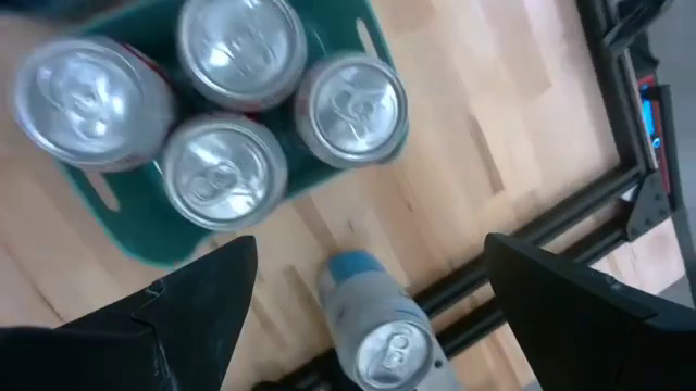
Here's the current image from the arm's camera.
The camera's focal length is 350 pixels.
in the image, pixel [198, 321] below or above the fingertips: Below.
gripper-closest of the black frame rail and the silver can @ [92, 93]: The silver can.
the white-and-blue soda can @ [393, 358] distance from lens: 0.22 m.
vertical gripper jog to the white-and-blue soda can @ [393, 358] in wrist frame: Down: 0.12 m.
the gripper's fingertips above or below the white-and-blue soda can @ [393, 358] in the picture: Above.
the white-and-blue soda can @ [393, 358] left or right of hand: Right.
